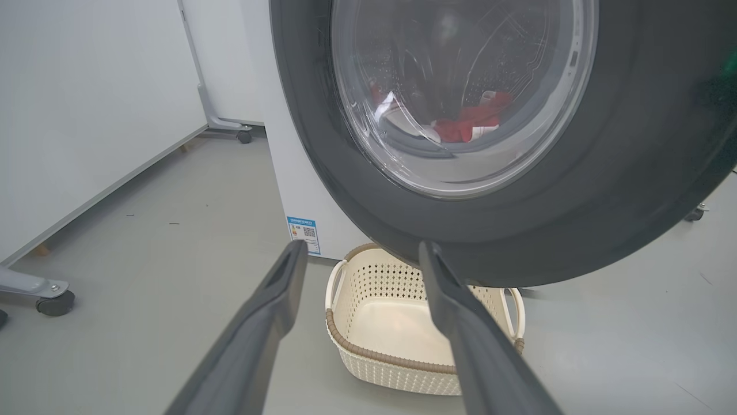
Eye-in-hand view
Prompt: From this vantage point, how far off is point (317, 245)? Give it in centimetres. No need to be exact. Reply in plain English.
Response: The camera sees point (317, 245) at a depth of 62 centimetres.

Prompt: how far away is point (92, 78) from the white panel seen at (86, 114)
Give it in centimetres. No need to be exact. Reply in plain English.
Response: The segment joining the white panel seen at (86, 114) and point (92, 78) has a length of 10 centimetres.

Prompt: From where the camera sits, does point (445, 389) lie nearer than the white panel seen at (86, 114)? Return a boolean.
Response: true

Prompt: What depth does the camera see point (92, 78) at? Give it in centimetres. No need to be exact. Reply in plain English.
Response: Looking through the camera, point (92, 78) is about 73 centimetres away.

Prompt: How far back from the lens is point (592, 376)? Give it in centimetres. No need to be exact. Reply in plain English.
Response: The camera depth at point (592, 376) is 46 centimetres.

